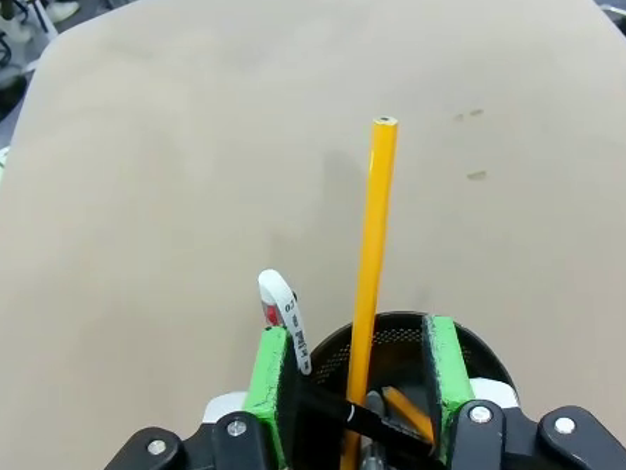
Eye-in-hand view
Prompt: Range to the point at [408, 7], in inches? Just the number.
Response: 16.9

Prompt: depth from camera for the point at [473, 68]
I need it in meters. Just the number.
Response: 0.374

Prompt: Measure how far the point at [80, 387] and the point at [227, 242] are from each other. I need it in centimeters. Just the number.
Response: 13.7

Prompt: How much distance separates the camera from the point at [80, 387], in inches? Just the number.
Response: 11.7

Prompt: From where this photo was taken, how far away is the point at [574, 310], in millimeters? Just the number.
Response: 262

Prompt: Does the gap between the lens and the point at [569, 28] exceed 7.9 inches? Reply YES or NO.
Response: YES.

